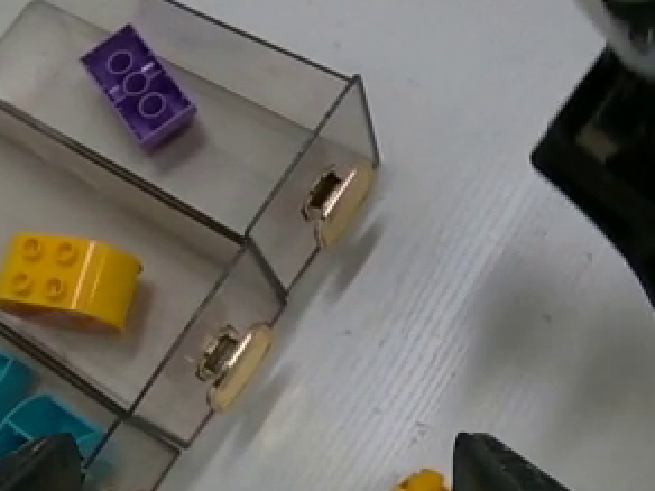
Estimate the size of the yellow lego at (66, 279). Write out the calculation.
Physical span ~ 5.7 cm
Endpoints: (3, 266), (133, 294)
Span in pixels = sqrt((133 - 3)**2 + (294 - 266)**2) = 133 px
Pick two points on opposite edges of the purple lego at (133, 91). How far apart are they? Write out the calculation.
Physical span ~ 2.9 cm
Endpoints: (116, 104), (166, 69)
Span in pixels = sqrt((166 - 116)**2 + (104 - 69)**2) = 61 px
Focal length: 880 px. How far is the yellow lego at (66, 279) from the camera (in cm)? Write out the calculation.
Depth = focal length * physical span / span in pixels = 880 * 5.7 / 133 = 37.7 cm
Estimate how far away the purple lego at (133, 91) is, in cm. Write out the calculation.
Depth = focal length * physical span / span in pixels = 880 * 2.9 / 61 = 41.8 cm
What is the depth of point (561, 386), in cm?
35.1
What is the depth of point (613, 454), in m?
0.339
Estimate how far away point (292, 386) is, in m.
0.376
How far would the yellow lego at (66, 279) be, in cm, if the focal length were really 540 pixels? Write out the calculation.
Depth = focal length * physical span / span in pixels = 540 * 5.7 / 133 = 23.1 cm
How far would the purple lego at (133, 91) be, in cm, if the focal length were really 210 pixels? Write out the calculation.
Depth = focal length * physical span / span in pixels = 210 * 2.9 / 61 = 10.0 cm
